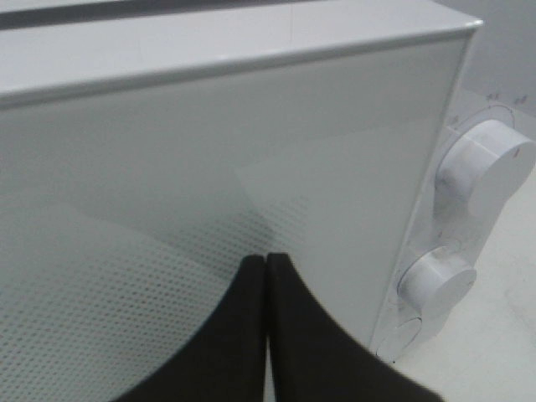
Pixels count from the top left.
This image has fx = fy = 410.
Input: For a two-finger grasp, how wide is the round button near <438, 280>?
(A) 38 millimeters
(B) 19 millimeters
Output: A
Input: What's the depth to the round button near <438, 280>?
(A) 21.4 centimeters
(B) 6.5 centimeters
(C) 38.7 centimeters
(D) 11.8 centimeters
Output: A
